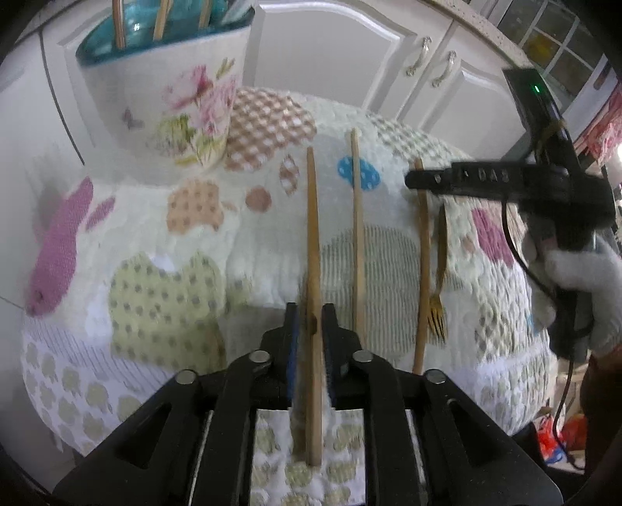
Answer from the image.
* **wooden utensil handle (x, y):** [313, 241]
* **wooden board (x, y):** not in view
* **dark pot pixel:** no dark pot visible
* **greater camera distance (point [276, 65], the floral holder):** point [276, 65]
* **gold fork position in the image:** [438, 295]
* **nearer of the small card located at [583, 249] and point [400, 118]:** not in frame
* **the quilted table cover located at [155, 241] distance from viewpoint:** 5.4 in
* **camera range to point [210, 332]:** 4.8 in
